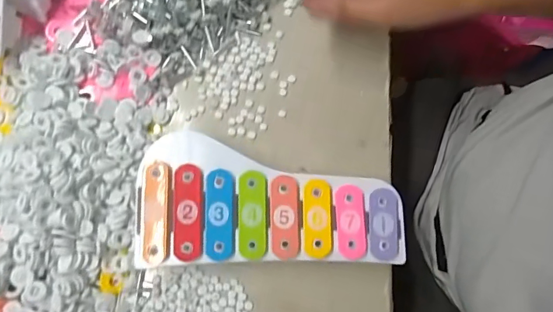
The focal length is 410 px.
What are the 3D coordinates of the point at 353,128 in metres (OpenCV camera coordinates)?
(0.074, -0.026, 0.396)

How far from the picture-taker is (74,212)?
35.2 cm

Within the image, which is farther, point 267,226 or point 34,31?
point 34,31

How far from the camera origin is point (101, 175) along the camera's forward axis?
0.36 metres

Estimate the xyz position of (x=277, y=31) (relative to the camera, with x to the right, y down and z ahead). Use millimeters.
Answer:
(1, -126, 416)

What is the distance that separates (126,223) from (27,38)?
0.661 ft

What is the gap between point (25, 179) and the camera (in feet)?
1.11

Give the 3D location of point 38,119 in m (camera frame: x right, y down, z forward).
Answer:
(-0.210, -0.032, 0.362)

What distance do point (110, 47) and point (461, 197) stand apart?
368 mm

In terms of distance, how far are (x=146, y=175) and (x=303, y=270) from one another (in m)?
0.16

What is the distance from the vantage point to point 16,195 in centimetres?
35.0

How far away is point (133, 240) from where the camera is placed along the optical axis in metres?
0.36

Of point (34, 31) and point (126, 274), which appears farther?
point (34, 31)

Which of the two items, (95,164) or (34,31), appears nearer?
(95,164)

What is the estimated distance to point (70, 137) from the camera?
36.3cm

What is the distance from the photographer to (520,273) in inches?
13.27

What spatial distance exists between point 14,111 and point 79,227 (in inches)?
4.98

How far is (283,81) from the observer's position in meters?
0.41

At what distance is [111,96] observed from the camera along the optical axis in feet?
1.27

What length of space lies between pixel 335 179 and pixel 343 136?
0.191ft

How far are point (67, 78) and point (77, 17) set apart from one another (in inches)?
2.54
